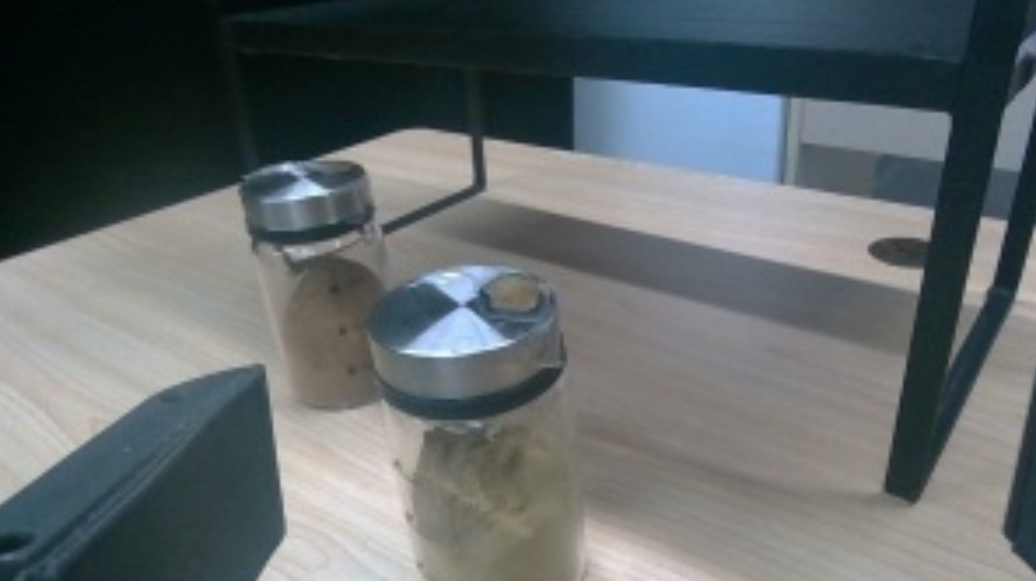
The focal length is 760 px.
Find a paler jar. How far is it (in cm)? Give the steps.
Location: (481, 446)
Opposite edges: (394, 463), (571, 436)
Span in pixels = sqrt((571 - 394)^2 + (463 - 436)^2) = 179 px
True span: about 6.8 cm
Distance from the camera = focal length * true span / span in pixels = 760 * 6.8 / 179 = 28.9 cm
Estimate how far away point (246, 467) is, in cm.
8.6
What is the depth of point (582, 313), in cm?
55.7
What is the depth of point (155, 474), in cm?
6.9
